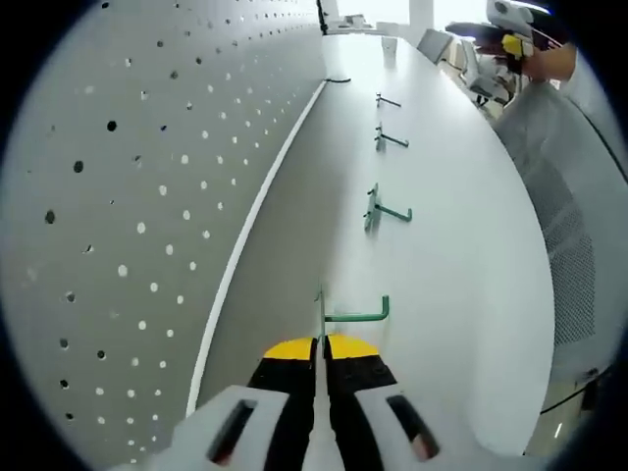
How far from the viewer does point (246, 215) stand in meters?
0.192

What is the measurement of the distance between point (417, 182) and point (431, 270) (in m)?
0.100

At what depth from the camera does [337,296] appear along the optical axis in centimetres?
15.7

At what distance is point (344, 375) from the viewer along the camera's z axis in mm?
66

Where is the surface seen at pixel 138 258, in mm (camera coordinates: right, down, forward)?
(-98, 10, 82)

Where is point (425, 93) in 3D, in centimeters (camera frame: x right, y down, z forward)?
(23.3, -31.5, 31.8)

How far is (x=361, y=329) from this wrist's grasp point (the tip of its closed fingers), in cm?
4.3

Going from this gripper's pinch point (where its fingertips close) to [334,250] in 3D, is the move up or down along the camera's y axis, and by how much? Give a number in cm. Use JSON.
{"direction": "up", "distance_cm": 4.1}

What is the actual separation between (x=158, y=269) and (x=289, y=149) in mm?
215

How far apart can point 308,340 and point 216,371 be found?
4.08 inches

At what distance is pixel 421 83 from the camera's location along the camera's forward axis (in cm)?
35.1

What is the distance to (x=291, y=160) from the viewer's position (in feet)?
0.787

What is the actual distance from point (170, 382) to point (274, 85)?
0.984 feet

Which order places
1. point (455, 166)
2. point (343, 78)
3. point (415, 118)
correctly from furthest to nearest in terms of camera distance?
point (343, 78) > point (415, 118) > point (455, 166)

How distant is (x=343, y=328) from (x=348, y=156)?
186 mm

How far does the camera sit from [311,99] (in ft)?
1.029

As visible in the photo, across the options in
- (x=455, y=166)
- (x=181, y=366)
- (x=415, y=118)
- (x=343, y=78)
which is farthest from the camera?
(x=343, y=78)

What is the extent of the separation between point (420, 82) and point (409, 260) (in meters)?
0.483

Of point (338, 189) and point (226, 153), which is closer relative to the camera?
point (226, 153)

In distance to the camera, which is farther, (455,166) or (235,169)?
(455,166)

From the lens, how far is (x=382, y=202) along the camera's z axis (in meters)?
0.193

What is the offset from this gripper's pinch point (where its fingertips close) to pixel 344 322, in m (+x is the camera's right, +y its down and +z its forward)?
(0.023, 0.011, 0.021)

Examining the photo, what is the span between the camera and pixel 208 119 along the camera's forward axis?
4.50 inches

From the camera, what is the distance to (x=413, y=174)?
206 mm

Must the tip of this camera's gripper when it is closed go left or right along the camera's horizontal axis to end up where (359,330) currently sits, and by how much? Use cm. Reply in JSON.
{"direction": "right", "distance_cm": 3.4}

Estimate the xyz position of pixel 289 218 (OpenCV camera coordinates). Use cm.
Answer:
(-2.6, -2.1, 19.7)

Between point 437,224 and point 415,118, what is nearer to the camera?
point 437,224
